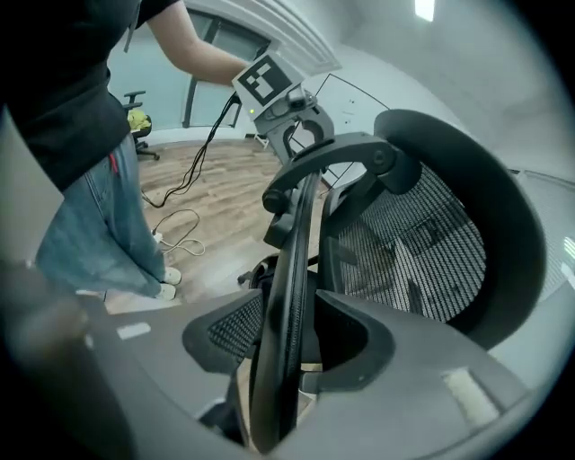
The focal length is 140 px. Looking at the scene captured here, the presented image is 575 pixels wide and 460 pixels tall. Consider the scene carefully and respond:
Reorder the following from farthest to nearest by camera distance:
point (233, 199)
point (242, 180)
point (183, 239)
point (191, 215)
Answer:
point (242, 180)
point (233, 199)
point (191, 215)
point (183, 239)

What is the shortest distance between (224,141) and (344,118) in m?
1.965

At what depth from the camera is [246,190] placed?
1.555 meters

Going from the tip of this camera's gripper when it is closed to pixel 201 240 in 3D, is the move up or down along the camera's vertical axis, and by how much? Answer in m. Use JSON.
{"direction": "down", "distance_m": 0.066}

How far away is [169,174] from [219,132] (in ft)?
4.384

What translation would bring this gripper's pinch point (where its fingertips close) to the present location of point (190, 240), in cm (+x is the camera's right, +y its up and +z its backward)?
(-77.3, -6.4, -84.7)

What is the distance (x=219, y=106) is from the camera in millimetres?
1684

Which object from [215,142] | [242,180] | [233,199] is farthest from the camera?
[215,142]

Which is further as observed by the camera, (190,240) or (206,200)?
(206,200)

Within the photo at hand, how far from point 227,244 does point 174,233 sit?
1.489ft

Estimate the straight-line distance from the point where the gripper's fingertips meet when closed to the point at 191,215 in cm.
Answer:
128.7

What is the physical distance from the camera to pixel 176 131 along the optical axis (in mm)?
1470

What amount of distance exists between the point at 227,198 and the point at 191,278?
34.16 inches

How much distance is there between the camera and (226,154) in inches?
70.27

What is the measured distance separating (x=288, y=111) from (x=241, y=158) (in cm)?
204.0

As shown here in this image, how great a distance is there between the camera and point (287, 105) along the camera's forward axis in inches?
6.35

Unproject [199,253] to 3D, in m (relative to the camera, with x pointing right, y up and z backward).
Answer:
(-0.679, -0.218, -0.941)

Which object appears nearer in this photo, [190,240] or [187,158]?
[190,240]

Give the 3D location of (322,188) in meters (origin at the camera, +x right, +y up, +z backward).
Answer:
(0.690, 0.726, -2.520)

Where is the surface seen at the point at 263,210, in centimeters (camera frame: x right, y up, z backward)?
(-26.3, 17.0, -149.9)

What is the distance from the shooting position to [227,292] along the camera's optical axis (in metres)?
0.895

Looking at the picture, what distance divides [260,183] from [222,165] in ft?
1.845

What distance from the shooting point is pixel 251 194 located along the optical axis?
5.093ft

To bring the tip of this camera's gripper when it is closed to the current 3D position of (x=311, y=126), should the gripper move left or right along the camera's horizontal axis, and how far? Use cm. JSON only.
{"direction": "right", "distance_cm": 4.7}

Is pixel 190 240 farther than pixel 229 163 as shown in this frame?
No

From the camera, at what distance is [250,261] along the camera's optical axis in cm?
110.9

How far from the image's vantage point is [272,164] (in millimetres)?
2176
